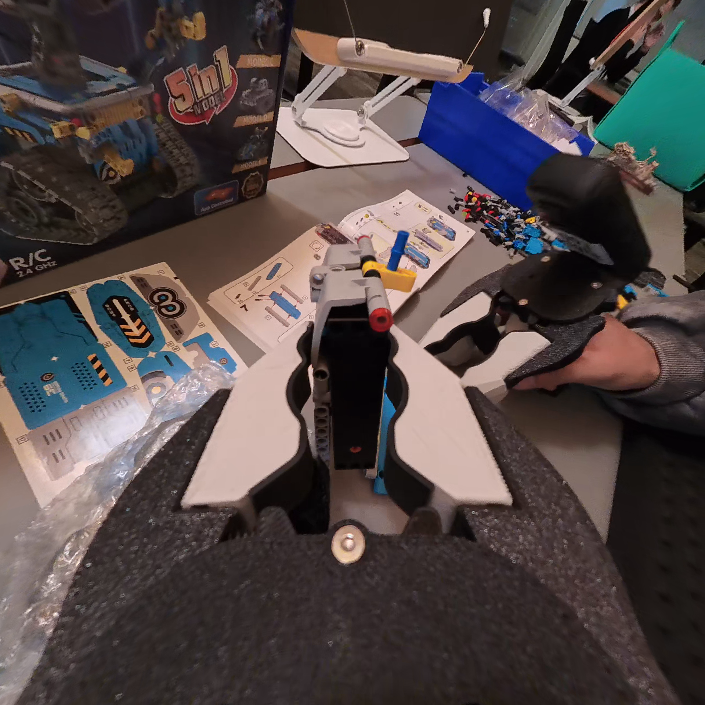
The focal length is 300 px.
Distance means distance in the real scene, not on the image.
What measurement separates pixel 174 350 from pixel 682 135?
1658 millimetres

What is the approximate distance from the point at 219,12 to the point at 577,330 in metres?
0.316

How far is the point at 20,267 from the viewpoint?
20.9 centimetres

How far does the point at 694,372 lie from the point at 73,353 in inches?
18.83

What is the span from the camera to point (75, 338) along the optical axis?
206mm

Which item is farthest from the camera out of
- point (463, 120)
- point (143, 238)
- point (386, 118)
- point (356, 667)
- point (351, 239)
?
point (386, 118)

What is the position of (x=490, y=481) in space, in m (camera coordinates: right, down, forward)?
(0.031, 0.029, 0.066)

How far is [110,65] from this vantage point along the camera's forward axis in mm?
173

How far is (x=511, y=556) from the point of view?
0.175ft

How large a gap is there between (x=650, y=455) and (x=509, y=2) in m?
0.639

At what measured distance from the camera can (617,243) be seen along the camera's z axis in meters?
0.179

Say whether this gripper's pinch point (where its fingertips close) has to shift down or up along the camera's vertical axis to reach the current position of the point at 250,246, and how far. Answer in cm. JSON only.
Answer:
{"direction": "up", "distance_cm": 9.4}

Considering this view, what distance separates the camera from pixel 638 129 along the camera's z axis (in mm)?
1065

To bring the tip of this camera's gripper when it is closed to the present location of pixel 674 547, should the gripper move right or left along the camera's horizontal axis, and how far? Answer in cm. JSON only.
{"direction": "right", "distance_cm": 25.2}

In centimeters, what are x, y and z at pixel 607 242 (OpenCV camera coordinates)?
(15.2, -6.6, 17.6)

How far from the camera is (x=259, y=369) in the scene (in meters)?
0.100

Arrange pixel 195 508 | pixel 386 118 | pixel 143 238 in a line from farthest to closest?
pixel 386 118, pixel 143 238, pixel 195 508

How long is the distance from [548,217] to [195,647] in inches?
9.59

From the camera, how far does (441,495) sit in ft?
0.210

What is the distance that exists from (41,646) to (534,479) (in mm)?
174

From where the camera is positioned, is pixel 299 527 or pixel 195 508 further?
pixel 299 527

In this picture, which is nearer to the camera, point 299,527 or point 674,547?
point 299,527

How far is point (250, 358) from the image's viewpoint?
237mm

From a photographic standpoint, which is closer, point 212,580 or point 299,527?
point 212,580

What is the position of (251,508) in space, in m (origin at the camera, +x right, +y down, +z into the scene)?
(-0.021, 0.033, 0.063)

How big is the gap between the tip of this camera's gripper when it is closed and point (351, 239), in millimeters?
205

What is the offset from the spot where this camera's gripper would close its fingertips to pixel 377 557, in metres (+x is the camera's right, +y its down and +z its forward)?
(0.004, 0.049, -0.103)
